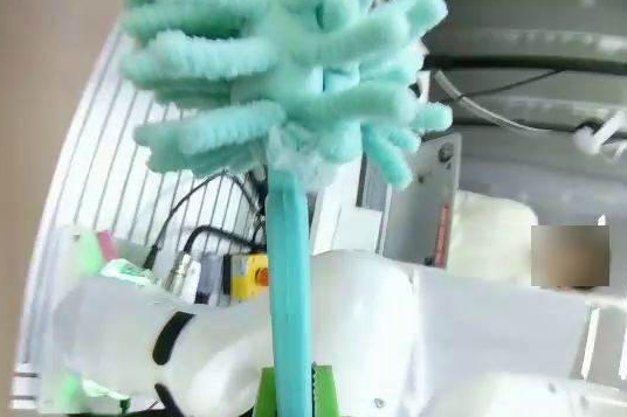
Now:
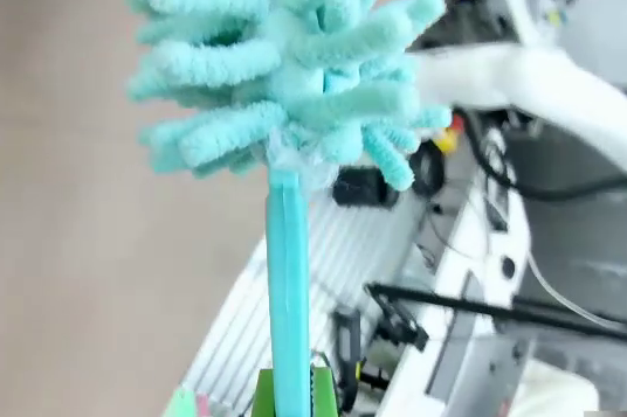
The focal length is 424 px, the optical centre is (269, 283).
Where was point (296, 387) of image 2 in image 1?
moved
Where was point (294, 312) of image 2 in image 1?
moved
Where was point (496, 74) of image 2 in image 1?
out of view
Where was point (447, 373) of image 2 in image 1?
[375, 186]
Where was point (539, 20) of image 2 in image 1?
out of view
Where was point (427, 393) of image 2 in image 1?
[359, 206]
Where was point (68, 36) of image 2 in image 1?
out of view
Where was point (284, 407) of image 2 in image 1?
moved
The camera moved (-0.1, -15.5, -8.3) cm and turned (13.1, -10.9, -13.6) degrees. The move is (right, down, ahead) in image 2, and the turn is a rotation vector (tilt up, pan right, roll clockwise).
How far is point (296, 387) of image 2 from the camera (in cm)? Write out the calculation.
Same point in image 1: it moved, so can't triangulate
Depth ≈ 11.2 cm
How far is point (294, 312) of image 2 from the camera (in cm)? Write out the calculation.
Same point in image 1: it moved, so can't triangulate
Depth ≈ 10.7 cm
